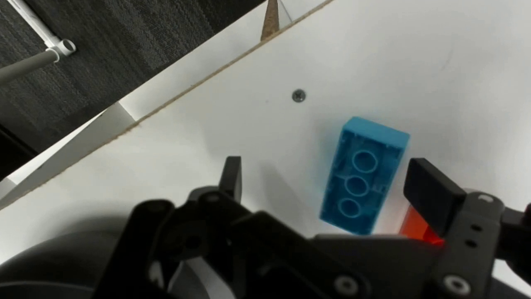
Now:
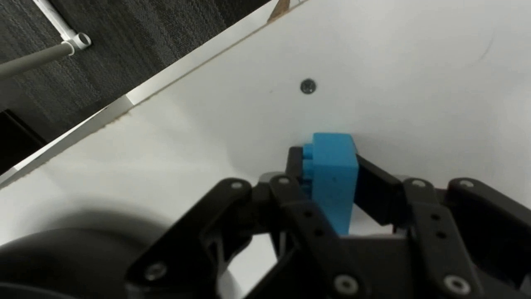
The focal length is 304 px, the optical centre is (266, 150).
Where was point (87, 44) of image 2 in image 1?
[72, 50]
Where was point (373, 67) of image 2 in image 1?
[354, 78]
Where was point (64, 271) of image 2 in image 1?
[90, 268]
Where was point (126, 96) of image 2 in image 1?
[119, 103]
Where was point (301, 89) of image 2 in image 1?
[292, 98]
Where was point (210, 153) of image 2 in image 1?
[213, 157]
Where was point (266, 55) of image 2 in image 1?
[261, 70]
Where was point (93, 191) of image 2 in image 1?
[106, 196]
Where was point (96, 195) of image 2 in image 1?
[108, 200]
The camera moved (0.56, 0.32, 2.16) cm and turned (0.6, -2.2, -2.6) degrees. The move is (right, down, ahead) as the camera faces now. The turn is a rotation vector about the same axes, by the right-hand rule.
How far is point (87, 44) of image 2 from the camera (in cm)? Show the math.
In image 1: (72, 50)
Lens distortion: small
With the camera's turn undone = (72, 50) rotated by (-0.6, 2.2, 2.6) degrees = (93, 48)
Parallax in x = 93 - 87 = 6 px, too small to triangulate
Depth by eye: about 96.7 cm
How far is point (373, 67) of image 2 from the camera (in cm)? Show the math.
In image 1: (354, 78)
Lens distortion: small
With the camera's turn undone = (354, 78) rotated by (-0.6, 2.2, 2.6) degrees = (370, 85)
Parallax in y = 85 - 67 = 18 px
Pixels from centre = 85 - 150 = -65 px
Depth = (focal length * move down - pixels from centre * move ahead) / parallax = (304 * 0.32 - (-65) * 2.16) / 18 = (97.28 - (-140.4)) / 18 = 237.68 / 18 = 13.2 cm
